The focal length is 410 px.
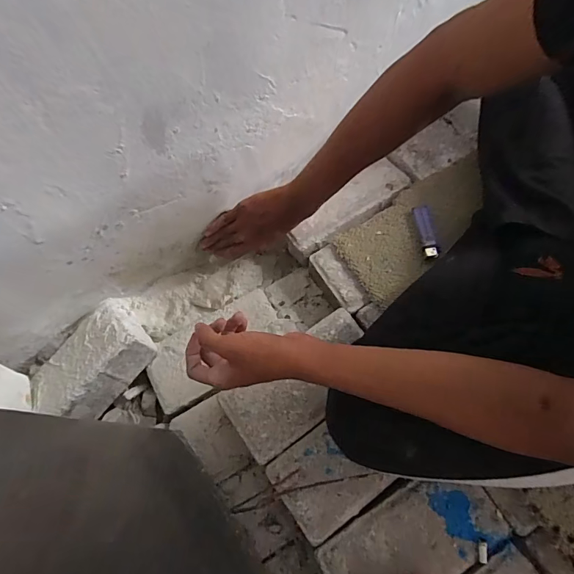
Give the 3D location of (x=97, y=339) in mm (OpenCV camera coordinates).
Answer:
(-266, 75, 576)

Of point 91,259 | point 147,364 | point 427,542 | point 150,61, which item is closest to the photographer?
point 150,61

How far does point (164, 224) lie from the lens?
1.844 ft

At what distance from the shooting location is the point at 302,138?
1.887ft

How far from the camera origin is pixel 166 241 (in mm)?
593

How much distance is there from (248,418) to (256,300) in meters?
0.195

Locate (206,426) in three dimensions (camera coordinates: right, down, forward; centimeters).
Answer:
(-11.1, 19.3, 55.9)

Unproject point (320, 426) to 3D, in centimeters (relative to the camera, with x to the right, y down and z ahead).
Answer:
(4.2, 17.5, 50.5)

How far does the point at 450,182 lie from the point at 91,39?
49.6cm

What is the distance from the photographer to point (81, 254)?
0.524 metres

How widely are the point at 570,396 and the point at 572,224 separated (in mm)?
217

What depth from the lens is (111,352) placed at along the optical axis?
1.820 feet

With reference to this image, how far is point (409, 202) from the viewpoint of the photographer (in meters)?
0.606

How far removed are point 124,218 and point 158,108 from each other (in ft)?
0.499

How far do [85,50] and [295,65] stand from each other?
0.739 feet

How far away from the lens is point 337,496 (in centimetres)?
47.0

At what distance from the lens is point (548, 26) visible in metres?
0.307

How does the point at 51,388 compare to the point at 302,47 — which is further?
the point at 51,388

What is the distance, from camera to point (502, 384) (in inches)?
14.46

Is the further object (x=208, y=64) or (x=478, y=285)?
(x=478, y=285)

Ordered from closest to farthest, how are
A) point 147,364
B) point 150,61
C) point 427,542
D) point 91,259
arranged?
1. point 150,61
2. point 427,542
3. point 91,259
4. point 147,364

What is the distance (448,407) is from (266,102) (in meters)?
0.389

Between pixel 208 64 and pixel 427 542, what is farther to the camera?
pixel 427 542
